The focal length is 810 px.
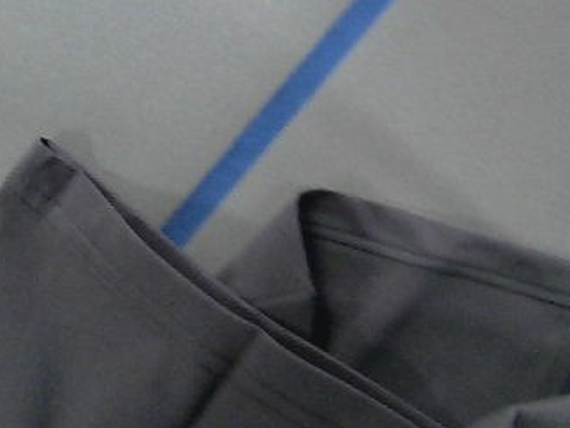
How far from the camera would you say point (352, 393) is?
258mm

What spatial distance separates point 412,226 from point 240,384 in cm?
7.5

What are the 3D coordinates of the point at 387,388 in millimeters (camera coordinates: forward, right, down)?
(260, 32, 55)

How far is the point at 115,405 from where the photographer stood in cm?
26.6

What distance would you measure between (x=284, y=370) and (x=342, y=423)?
0.024 metres

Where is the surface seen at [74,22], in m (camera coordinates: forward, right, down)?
(0.275, -0.072, -0.066)

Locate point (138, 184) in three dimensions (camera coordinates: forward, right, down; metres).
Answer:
(0.271, -0.049, -0.010)

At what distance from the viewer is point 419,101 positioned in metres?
0.259

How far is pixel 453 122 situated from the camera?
0.257 m

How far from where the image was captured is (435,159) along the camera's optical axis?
0.258 meters

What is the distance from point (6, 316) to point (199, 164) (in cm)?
8.7

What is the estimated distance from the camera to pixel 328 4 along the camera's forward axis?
26.4 centimetres

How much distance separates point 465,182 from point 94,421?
0.469 feet

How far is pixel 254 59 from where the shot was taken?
266mm

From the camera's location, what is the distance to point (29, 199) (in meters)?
0.278

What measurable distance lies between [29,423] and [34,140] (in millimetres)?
97

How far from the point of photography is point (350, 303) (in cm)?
26.3

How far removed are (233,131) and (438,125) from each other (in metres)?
0.065
